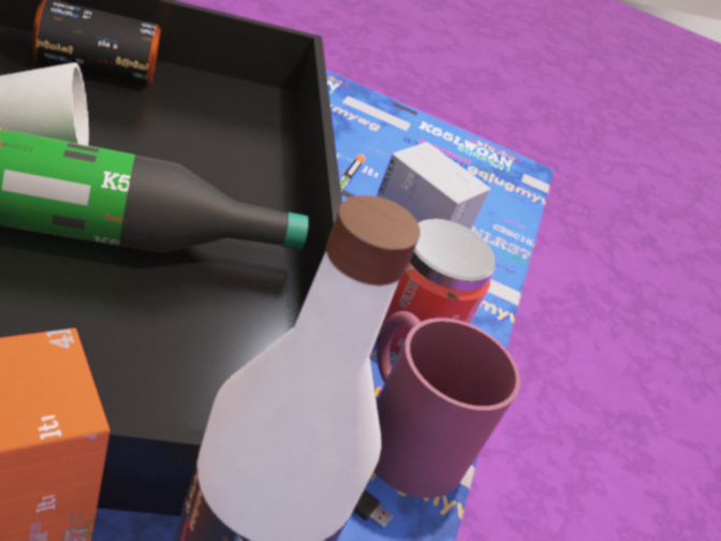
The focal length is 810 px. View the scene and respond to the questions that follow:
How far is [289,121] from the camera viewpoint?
91.5cm

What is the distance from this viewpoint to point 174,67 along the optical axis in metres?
0.931

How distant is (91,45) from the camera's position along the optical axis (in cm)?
82.1

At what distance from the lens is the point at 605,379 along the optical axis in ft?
6.702

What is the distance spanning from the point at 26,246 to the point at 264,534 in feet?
1.314

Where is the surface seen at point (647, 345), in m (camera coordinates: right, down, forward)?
(0.776, 0.202, 2.209)

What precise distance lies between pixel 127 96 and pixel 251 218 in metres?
0.278

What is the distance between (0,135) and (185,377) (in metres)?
0.237

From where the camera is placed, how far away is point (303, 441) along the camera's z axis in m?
0.316

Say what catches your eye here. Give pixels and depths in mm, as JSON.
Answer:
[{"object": "cup", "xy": [34, 103], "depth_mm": 680}, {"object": "bottle", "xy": [84, 192], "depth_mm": 618}, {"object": "can", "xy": [96, 42], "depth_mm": 821}]

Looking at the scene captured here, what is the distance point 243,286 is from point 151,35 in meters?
0.323

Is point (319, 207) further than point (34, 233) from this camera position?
Yes

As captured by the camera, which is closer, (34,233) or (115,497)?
(115,497)

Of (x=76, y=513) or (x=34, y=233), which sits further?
(x=34, y=233)

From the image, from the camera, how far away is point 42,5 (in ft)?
2.663

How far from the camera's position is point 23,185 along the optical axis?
1.988ft

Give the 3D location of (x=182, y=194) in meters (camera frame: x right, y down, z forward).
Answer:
(-0.142, -0.061, 0.642)

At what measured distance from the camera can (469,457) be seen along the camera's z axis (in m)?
0.560
